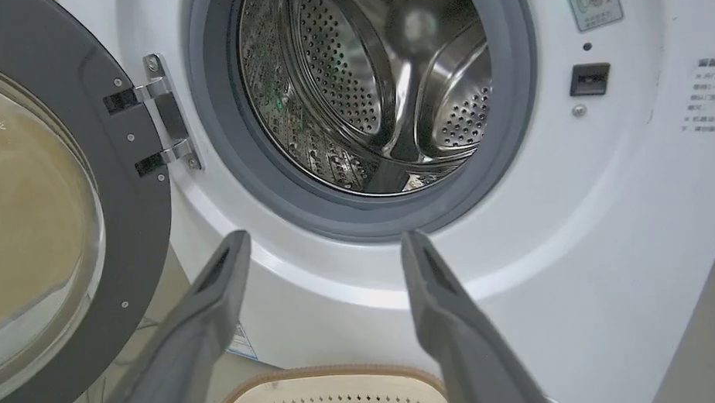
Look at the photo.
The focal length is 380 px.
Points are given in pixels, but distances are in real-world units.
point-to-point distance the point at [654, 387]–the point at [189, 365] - 46 centimeters
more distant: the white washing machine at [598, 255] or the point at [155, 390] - The white washing machine at [598, 255]
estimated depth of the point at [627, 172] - 29 centimeters
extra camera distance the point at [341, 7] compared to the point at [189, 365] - 62 centimeters
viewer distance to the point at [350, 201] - 46 centimeters
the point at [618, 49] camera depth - 26 centimeters
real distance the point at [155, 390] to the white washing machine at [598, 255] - 35 centimeters
